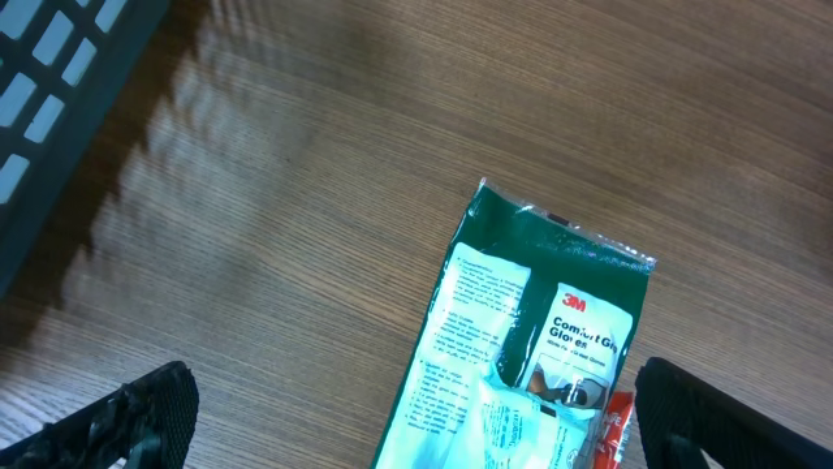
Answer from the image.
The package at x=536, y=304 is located 190 millimeters from the end effector's fingertips.
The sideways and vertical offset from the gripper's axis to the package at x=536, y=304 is 76 millimeters right and 85 millimeters down.
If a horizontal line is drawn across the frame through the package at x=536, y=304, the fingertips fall below it.
